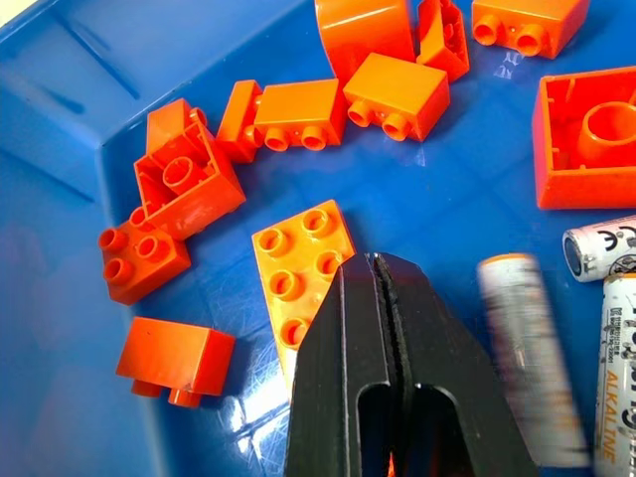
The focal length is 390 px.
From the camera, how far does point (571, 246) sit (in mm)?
102

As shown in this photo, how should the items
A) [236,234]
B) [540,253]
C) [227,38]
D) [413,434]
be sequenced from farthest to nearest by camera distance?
1. [227,38]
2. [236,234]
3. [540,253]
4. [413,434]

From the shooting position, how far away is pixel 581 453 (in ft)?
0.279

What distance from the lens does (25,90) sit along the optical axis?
0.554ft

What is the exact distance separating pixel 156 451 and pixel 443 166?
0.421 feet

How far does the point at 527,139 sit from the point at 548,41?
35mm

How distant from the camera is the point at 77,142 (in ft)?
0.609

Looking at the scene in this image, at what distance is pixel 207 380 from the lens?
115 mm

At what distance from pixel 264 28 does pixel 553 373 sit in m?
0.185

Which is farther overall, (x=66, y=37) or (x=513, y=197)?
(x=66, y=37)

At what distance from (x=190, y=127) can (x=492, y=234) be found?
11.1 centimetres

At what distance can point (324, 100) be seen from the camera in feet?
0.461

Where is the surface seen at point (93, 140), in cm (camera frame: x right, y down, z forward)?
(-11.0, -4.9, 19.4)

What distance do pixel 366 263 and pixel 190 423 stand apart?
0.080 m

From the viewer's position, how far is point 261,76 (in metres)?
0.180

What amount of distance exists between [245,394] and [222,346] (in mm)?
16

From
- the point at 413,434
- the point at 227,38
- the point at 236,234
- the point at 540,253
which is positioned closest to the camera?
the point at 413,434

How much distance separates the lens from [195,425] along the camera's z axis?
0.121 m

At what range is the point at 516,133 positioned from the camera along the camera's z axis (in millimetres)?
128

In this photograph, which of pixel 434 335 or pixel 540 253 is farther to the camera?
pixel 540 253

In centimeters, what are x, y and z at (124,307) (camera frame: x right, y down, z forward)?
(-7.1, 2.6, 14.8)

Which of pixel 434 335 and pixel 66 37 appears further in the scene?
pixel 66 37

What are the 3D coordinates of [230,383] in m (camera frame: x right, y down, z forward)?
(-0.026, 0.046, 0.123)
